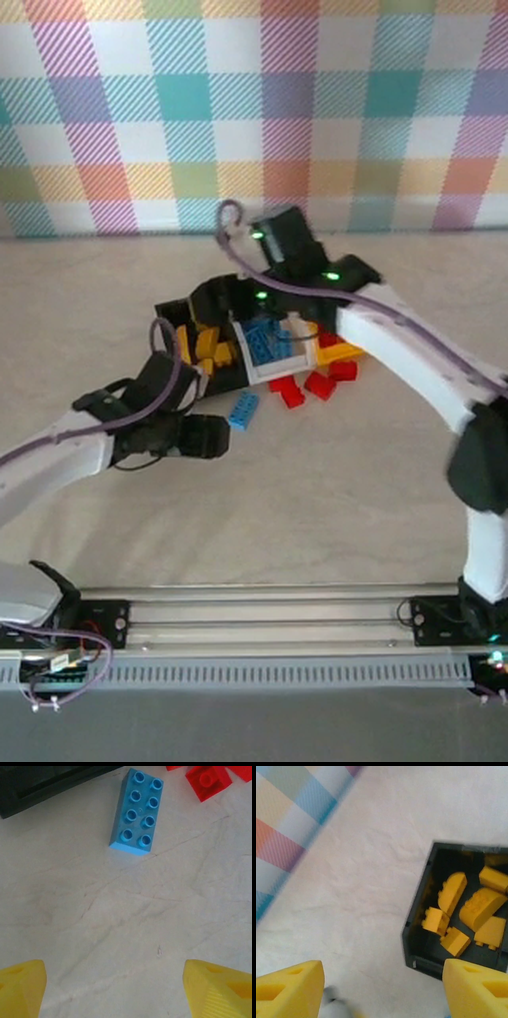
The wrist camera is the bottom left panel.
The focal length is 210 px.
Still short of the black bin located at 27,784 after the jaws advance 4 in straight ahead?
No
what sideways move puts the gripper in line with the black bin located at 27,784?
For the black bin located at 27,784: 2 in left.
